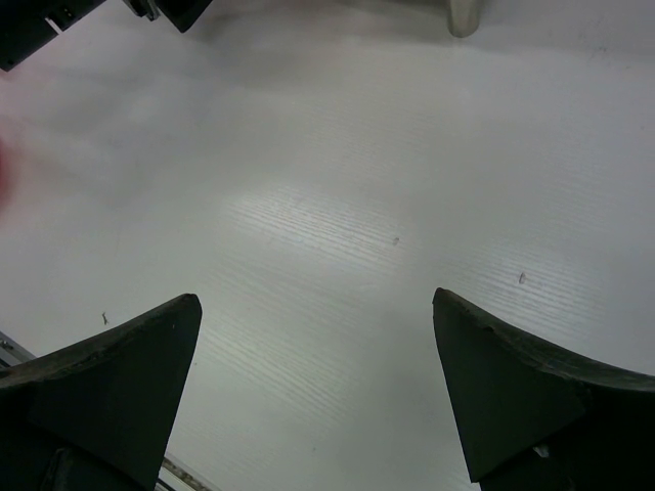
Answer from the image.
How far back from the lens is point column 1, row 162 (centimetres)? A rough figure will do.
48 centimetres
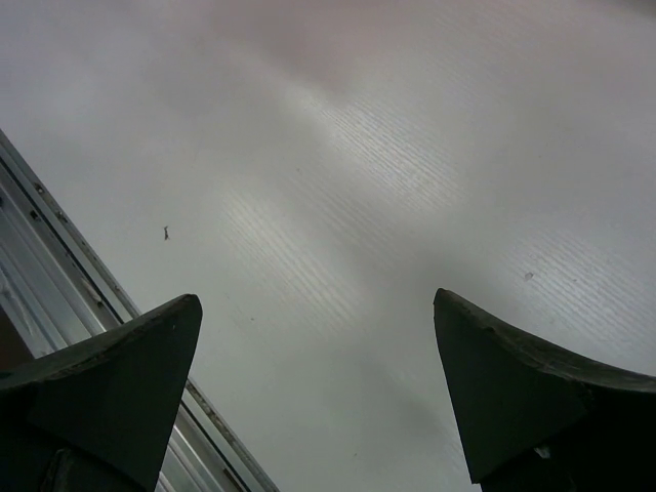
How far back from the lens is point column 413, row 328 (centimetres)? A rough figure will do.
28 centimetres
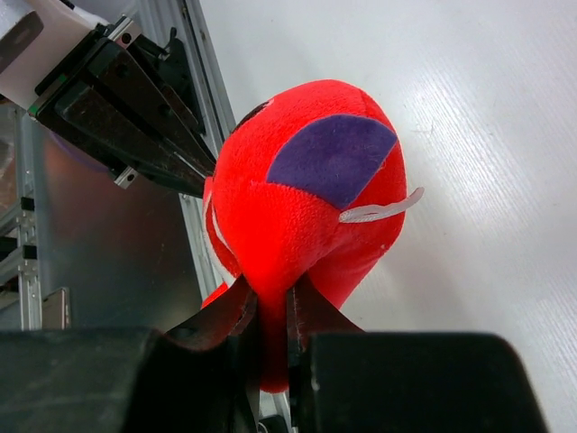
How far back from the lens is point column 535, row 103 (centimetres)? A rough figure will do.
33 centimetres
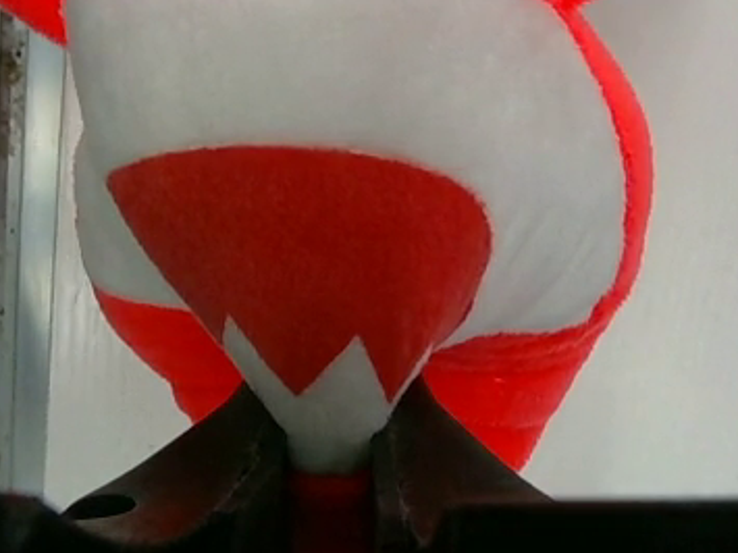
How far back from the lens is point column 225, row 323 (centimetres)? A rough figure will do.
10 centimetres
